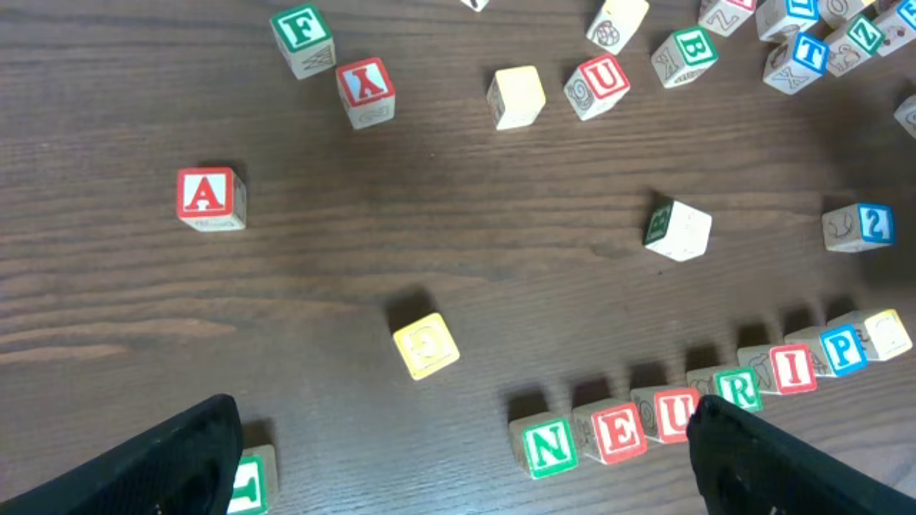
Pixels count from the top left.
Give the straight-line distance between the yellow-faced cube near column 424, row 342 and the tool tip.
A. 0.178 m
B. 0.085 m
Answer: A. 0.178 m
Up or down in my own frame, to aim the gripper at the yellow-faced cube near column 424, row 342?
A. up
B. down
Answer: B. down
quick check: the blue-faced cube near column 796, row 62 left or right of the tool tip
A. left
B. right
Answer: B. right
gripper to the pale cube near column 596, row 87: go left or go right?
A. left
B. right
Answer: B. right
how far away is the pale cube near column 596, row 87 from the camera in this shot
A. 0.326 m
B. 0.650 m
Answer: A. 0.326 m
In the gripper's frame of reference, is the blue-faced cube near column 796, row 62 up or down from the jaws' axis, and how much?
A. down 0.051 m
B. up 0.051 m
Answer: B. up 0.051 m
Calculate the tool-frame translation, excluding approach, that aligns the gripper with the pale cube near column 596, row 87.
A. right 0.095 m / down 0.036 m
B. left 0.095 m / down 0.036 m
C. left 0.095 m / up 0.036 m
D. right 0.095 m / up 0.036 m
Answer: D. right 0.095 m / up 0.036 m
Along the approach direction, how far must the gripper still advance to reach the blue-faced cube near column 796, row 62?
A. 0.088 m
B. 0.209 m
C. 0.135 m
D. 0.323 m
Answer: D. 0.323 m
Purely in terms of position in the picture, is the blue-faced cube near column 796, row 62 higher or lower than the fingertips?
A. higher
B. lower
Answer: A. higher
